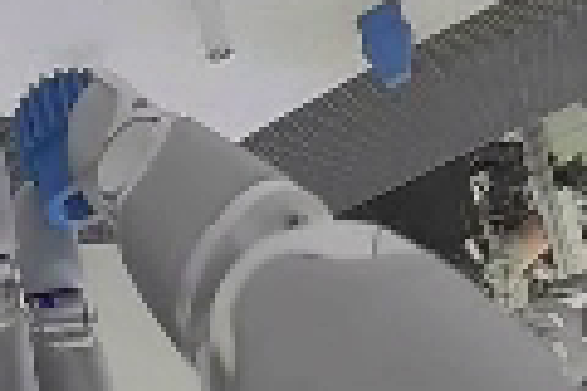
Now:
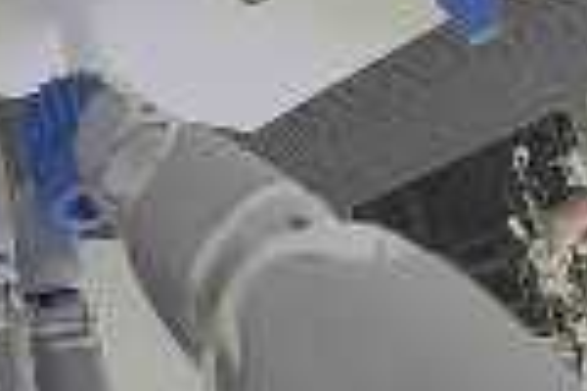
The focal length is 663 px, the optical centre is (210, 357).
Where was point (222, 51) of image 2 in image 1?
[196, 90]
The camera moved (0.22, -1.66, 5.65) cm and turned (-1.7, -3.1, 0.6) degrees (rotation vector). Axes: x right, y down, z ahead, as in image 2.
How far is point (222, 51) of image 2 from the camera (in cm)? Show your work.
Match in image 1: (196, 90)
Lens distortion: too large to triangulate
Estimated depth ≈ 20.8 cm
